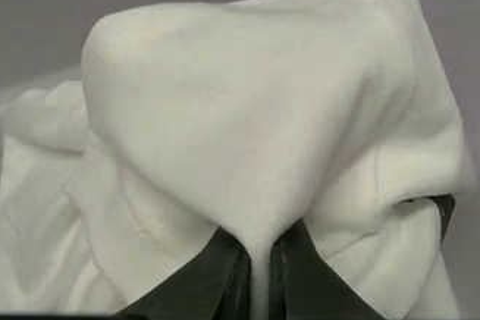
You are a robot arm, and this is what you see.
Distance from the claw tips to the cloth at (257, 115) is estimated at 3 centimeters.
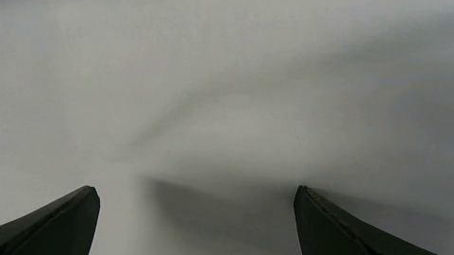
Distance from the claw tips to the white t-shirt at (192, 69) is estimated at 5 centimeters.
